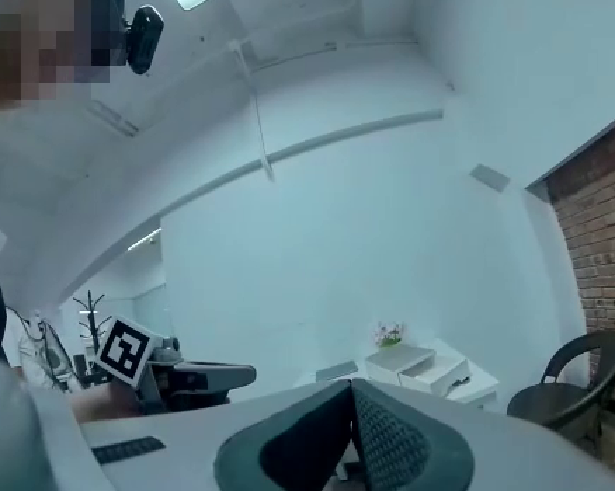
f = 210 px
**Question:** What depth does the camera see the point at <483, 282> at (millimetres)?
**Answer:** 927 millimetres

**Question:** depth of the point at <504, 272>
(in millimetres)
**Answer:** 897 millimetres

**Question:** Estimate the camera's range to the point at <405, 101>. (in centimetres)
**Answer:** 125.2 centimetres

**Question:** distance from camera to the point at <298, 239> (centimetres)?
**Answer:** 129.7 centimetres

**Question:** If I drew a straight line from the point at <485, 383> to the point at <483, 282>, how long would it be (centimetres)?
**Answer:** 75.4 centimetres

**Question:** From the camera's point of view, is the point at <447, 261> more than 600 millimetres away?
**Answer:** yep

